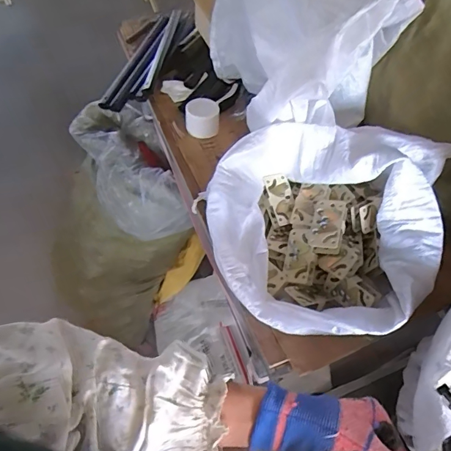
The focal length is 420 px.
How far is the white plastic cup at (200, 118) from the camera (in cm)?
81.9
